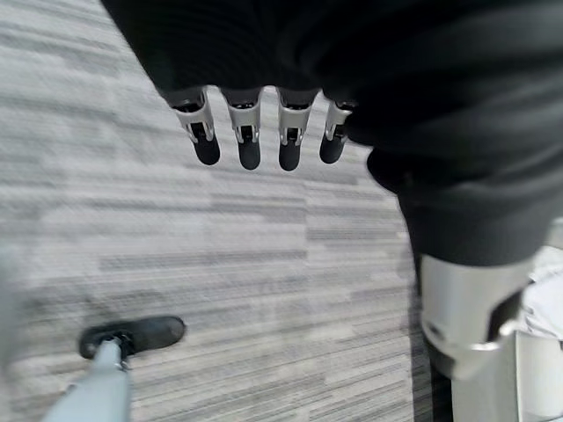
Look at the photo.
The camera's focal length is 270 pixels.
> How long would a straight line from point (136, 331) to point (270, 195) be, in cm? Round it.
41 centimetres
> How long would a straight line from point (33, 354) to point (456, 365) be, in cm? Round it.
67 centimetres
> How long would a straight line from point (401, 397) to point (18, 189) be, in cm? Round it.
109 centimetres
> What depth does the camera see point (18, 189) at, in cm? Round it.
50 centimetres
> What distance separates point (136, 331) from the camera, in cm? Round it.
55 centimetres
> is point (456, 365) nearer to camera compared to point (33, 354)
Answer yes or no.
Yes
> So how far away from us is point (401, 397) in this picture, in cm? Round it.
85 centimetres
